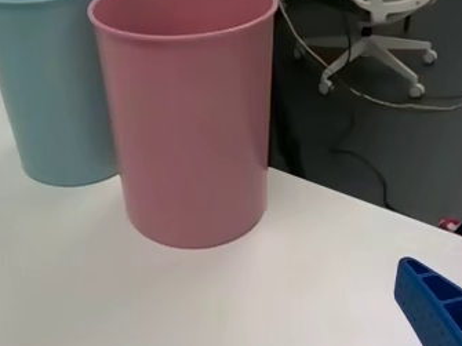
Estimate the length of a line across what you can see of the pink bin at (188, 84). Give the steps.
True span ≈ 14.0 cm
Edge pixels: (111, 111), (268, 111)
Span in pixels = 268 - 111 = 157 px
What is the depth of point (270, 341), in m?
0.431
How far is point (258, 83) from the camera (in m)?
0.461
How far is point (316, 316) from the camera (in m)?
0.449
